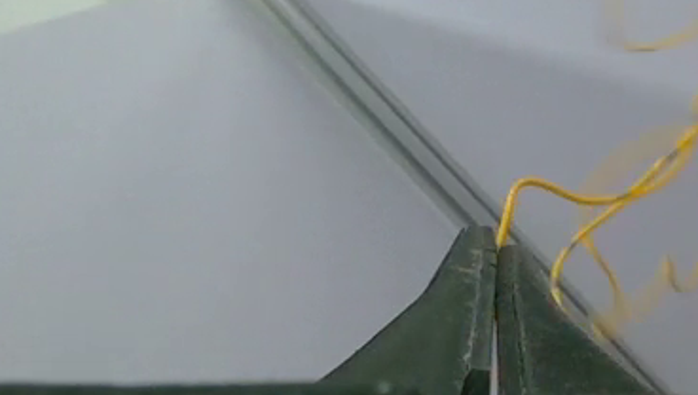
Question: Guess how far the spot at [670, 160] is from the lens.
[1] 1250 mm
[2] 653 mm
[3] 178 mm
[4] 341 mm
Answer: [2] 653 mm

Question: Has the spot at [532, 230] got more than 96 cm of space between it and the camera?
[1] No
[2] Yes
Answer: [1] No

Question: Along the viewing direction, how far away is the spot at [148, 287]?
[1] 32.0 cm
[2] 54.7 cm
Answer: [2] 54.7 cm

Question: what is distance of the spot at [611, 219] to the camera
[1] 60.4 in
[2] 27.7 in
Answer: [2] 27.7 in

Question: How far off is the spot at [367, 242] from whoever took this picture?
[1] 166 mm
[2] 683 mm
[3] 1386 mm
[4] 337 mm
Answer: [2] 683 mm

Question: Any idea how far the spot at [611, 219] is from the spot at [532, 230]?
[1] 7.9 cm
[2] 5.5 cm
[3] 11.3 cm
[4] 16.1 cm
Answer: [1] 7.9 cm

